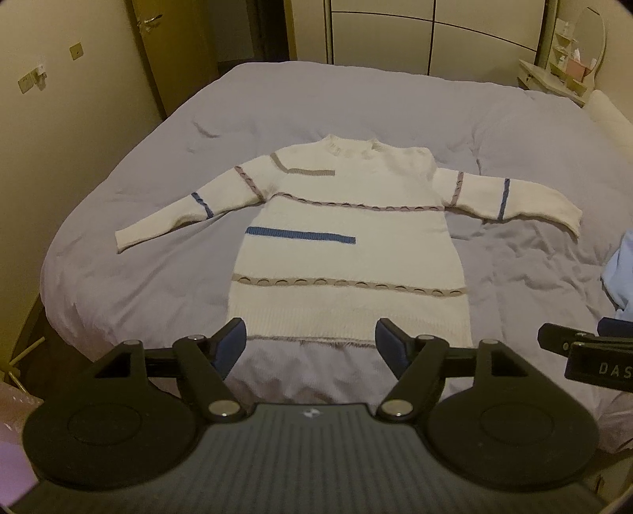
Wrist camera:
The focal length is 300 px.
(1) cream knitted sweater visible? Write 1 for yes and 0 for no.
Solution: 1
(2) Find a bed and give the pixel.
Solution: 356,103
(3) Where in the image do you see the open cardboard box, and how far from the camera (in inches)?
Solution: not visible
